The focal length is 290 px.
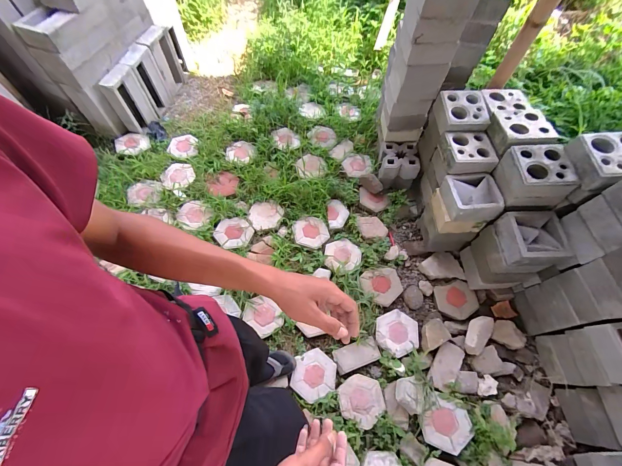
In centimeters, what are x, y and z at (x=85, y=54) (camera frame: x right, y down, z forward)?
(-106.6, -84.3, 135.1)

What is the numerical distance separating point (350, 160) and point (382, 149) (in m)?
0.233

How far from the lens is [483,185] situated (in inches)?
50.35

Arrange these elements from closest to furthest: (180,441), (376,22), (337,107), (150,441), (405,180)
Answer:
(150,441) < (180,441) < (405,180) < (337,107) < (376,22)

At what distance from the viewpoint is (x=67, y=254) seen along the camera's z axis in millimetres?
215

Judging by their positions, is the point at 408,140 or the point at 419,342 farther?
the point at 408,140

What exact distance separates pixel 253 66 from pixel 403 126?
1237 millimetres

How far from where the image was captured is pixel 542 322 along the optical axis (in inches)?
50.27

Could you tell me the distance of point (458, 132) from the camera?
136.1cm

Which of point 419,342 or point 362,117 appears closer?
point 419,342

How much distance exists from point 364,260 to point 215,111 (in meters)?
1.375

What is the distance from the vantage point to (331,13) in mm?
2247

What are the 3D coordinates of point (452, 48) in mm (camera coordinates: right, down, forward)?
(606, -793, 1227)

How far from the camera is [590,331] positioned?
1103mm

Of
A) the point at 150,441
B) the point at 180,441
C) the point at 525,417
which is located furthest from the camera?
the point at 525,417

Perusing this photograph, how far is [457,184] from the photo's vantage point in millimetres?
1290

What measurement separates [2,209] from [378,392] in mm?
1405

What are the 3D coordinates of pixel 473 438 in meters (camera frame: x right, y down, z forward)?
(0.646, 0.819, 1.139)

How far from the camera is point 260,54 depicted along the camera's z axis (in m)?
2.011

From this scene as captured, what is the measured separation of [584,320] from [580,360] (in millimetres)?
190

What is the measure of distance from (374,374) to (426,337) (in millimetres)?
299

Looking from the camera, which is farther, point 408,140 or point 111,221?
point 408,140

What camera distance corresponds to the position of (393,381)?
128.6cm
